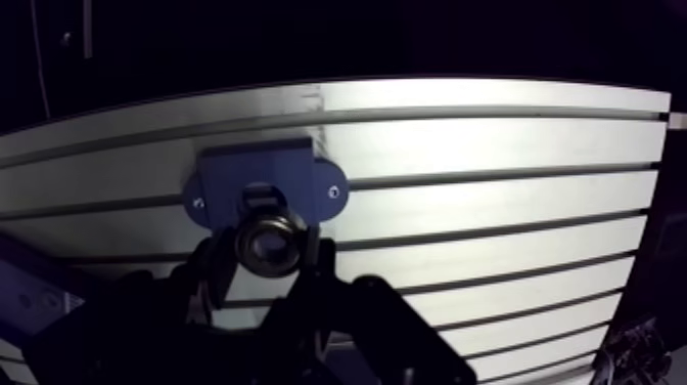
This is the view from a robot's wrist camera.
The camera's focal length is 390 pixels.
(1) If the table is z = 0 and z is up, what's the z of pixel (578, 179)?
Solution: Around 0.000 meters
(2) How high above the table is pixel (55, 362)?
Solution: Around 0.196 meters
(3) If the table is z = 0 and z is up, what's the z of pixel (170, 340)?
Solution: Around 0.187 meters
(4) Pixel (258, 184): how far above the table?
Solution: Around 0.024 meters
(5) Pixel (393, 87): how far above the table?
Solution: Around 0.000 meters
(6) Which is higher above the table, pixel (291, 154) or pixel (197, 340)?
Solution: Pixel (197, 340)
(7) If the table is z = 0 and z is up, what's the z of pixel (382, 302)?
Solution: Around 0.166 meters
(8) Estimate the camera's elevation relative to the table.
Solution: Around 0.258 meters
